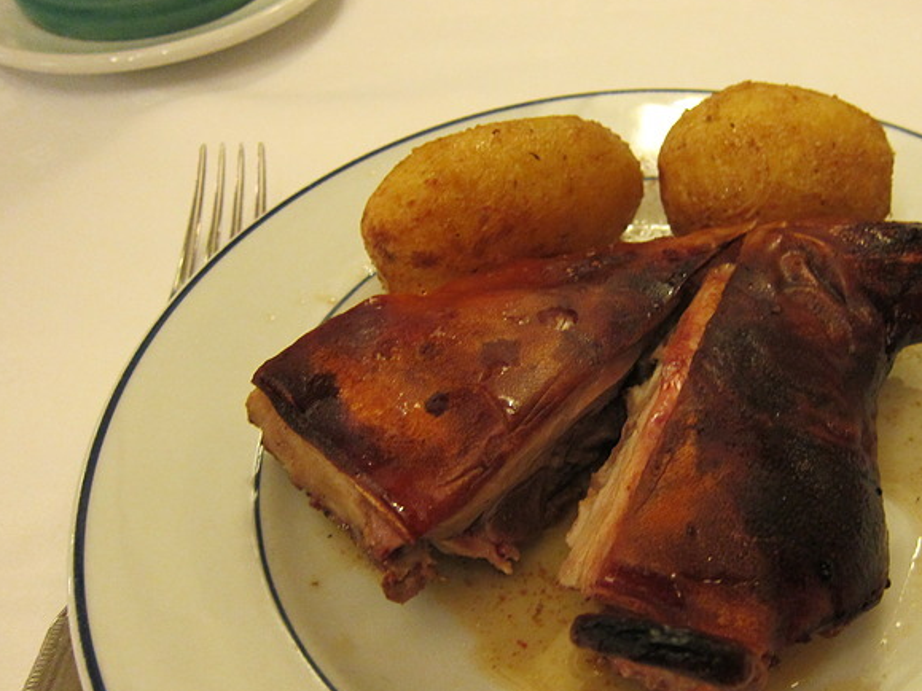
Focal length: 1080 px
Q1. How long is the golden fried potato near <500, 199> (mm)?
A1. Roughly 72 mm

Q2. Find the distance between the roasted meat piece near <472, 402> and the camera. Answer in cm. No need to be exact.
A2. Roughly 23 cm

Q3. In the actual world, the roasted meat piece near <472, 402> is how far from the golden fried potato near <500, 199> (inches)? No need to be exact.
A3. Roughly 3 in

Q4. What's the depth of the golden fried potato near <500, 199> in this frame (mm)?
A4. Roughly 270 mm

